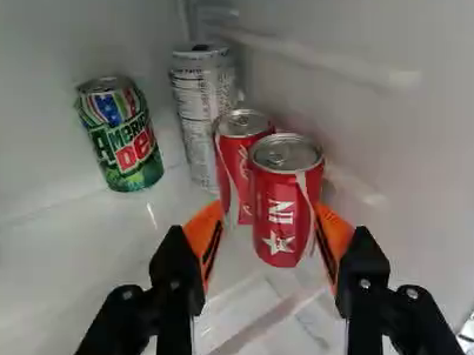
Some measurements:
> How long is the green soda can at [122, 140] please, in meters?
0.127 meters
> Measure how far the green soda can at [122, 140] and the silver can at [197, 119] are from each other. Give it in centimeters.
8.5 centimeters
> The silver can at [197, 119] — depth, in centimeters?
27.1 centimeters
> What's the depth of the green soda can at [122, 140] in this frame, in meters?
0.287 meters
